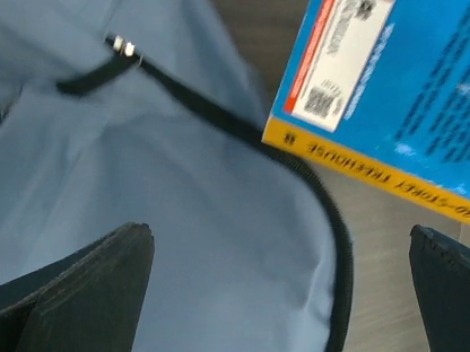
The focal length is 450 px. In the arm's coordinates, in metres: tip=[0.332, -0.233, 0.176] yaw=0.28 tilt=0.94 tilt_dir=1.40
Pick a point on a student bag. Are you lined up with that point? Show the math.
Student bag: pixel (155, 178)
Going straight down, the gripper lands at: (181, 204)
Error right in the image ≈ -0.011 m
Error up in the image ≈ 0.013 m
Image right, in the arm's axes = (cos(yaw), sin(yaw)) = (cos(0.28), sin(0.28)) = (0.961, 0.276)
Image up, in the arm's axes = (-sin(yaw), cos(yaw)) = (-0.276, 0.961)
Move = error right × image right + error up × image up = -0.011 × (0.961, 0.276) + 0.013 × (-0.276, 0.961) = (-0.014, 0.009) m
Goal = tip + move = (0.332, -0.233) + (-0.014, 0.009) = (0.318, -0.224) m
Length of the move = √((-0.014)² + 0.009²) = 0.017 m
Lined up (within 0.02 m)? 0.017 < 0.02, so yes
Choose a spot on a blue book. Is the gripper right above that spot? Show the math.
Blue book: pixel (469, 42)
Going straight down, the gripper lands at: (181, 204)
Error right in the image ≈ 0.086 m
Error up in the image ≈ 0.074 m
Image right, in the arm's axes = (cos(yaw), sin(yaw)) = (cos(0.28), sin(0.28)) = (0.961, 0.276)
Image up, in the arm's axes = (-sin(yaw), cos(yaw)) = (-0.276, 0.961)
Move = error right × image right + error up × image up = 0.086 × (0.961, 0.276) + 0.074 × (-0.276, 0.961) = (0.062, 0.095) m
Goal = tip + move = (0.332, -0.233) + (0.062, 0.095) = (0.394, -0.138) m
Length of the move = √(0.062² + 0.095²) = 0.113 m
Lined up (within 0.02 m)? 0.113 ≥ 0.02, so no
